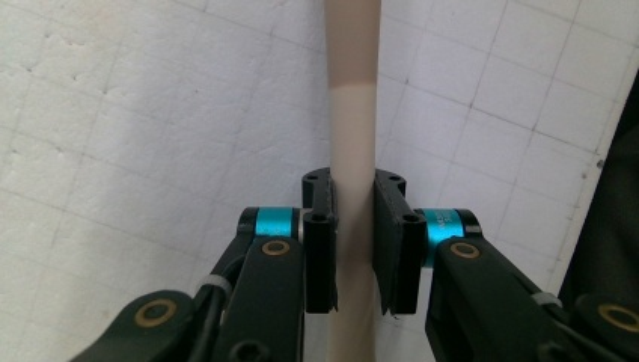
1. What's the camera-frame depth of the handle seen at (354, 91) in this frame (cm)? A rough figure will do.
about 8 cm
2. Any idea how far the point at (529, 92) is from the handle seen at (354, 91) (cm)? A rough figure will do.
about 7 cm
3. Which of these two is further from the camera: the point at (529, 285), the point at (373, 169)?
the point at (373, 169)
